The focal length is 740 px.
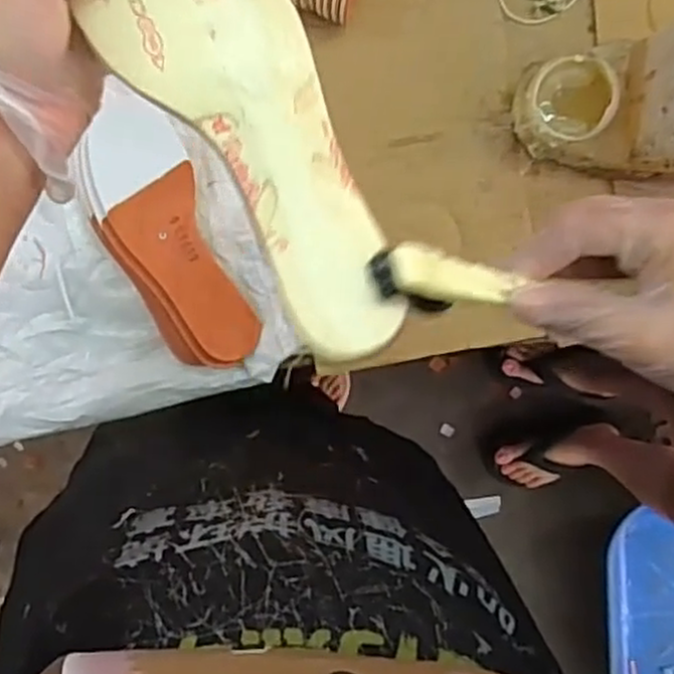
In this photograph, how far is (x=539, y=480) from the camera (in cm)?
142.7

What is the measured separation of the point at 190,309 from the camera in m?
0.64

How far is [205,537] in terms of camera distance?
403mm

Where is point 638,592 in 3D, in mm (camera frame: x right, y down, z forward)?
(631, 535, 1604)

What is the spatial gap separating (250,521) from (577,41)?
52.1cm

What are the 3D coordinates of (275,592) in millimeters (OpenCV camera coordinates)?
(-30, 121, 353)

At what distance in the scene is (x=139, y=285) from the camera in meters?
0.64

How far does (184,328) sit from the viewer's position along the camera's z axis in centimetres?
64.2

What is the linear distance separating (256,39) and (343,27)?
0.37m

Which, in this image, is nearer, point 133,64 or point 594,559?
point 133,64

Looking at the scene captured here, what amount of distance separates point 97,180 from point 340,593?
41.4 centimetres

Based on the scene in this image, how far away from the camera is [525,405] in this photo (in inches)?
58.60

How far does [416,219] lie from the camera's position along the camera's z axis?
678 millimetres

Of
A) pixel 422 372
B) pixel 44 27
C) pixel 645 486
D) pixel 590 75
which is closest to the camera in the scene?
pixel 44 27

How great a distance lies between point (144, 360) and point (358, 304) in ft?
1.29

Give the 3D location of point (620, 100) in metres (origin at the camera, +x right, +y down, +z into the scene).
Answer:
(0.238, -0.201, 0.641)

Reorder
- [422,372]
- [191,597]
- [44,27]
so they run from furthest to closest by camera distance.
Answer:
[422,372]
[191,597]
[44,27]

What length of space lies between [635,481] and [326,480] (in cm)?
94.5

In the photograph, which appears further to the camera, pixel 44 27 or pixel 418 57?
pixel 418 57

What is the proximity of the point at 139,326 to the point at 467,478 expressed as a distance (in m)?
0.99

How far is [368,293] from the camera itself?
324 millimetres

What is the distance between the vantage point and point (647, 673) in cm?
155.2
